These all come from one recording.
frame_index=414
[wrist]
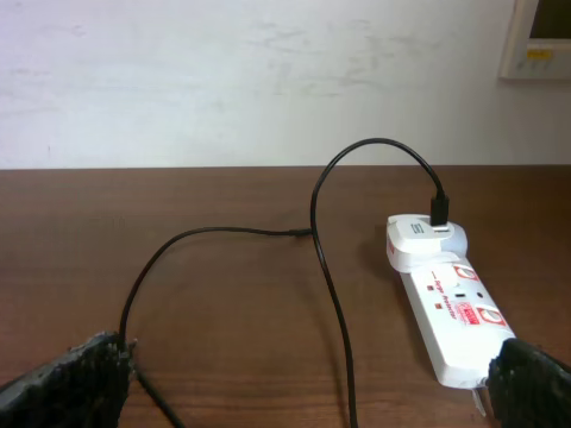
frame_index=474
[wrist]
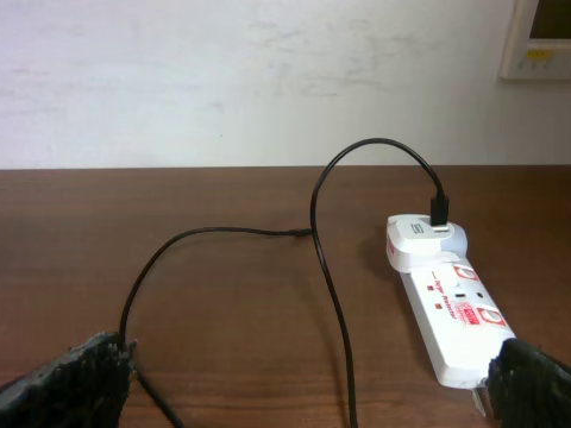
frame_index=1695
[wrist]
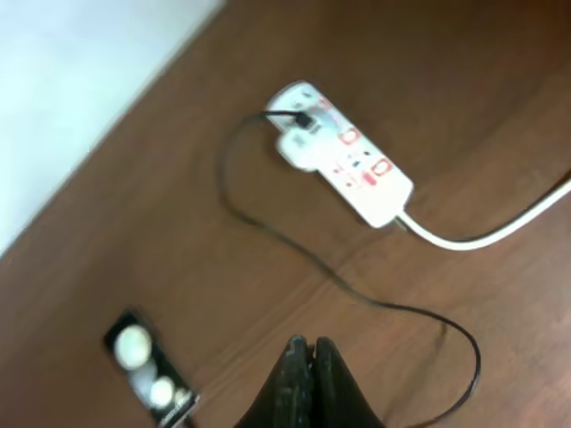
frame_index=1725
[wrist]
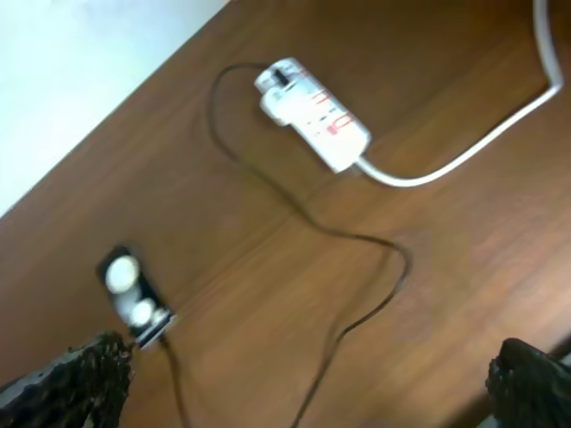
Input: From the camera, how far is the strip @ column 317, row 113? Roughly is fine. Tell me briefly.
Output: Approximately 54 centimeters.
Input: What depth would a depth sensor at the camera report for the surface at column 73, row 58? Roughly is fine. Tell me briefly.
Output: I'd say 64 centimeters.
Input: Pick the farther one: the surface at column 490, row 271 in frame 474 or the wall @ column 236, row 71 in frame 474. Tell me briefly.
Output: The wall @ column 236, row 71 in frame 474 is the farther one.
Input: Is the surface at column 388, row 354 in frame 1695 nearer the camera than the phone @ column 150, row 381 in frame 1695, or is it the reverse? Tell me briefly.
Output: The surface at column 388, row 354 in frame 1695 sits closer.
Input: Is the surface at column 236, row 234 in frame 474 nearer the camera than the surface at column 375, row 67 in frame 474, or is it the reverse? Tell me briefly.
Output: The surface at column 236, row 234 in frame 474, by the look of it.
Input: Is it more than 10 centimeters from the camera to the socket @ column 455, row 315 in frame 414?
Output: Yes.
